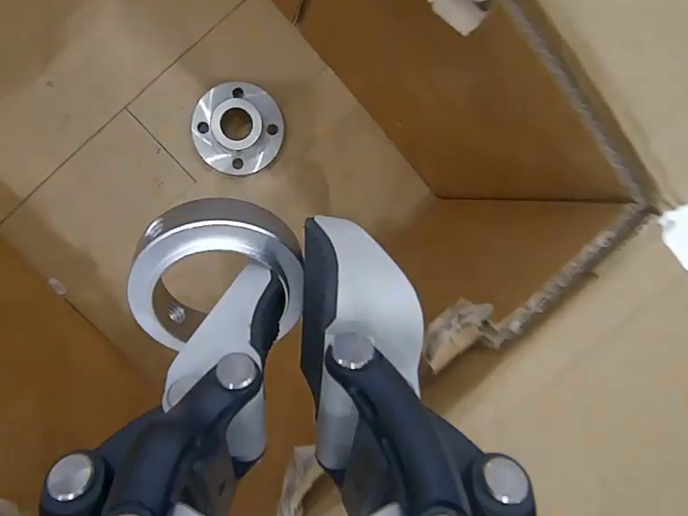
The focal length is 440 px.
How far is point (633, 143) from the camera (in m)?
0.133
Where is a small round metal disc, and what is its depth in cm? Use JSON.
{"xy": [261, 106], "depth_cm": 27.0}
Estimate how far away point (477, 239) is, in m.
0.209
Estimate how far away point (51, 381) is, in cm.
21.3
